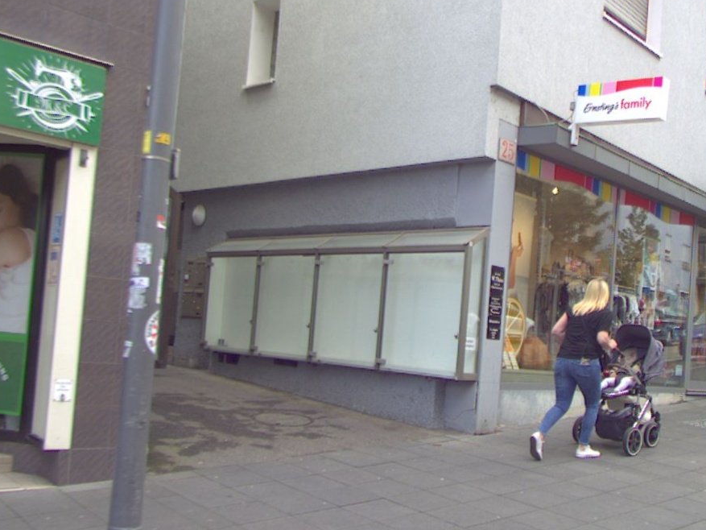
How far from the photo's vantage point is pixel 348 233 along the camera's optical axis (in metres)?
9.72

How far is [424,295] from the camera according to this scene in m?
8.84

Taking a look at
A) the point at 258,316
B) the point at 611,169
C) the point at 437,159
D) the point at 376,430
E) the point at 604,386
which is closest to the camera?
the point at 604,386

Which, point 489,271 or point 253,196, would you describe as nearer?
point 489,271

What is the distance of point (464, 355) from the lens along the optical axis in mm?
7945

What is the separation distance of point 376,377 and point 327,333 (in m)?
1.17

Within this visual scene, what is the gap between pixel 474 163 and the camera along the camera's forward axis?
8.54 metres

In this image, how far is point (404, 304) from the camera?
29.7 ft

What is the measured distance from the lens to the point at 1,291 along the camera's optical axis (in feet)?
20.3

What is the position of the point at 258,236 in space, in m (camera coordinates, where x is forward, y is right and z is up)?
(10.98, -1.27, 0.37)

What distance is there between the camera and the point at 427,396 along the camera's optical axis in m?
8.40

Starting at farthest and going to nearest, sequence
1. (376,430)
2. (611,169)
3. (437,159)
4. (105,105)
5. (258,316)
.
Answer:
(258,316)
(611,169)
(437,159)
(376,430)
(105,105)

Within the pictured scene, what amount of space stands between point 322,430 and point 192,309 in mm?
4557

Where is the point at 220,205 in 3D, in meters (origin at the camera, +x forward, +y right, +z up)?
(11.71, -1.91, 0.81)

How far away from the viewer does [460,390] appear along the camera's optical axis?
27.3 ft

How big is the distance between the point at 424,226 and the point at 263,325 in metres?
2.93

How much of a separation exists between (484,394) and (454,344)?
2.07 ft

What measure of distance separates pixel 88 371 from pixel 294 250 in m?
4.49

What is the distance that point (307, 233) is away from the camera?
33.8ft

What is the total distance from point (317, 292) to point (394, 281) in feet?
4.18

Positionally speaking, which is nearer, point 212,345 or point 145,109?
point 145,109

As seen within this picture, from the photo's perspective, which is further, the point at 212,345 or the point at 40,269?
the point at 212,345

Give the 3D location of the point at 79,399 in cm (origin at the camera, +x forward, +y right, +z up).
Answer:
(567, -193, -92)
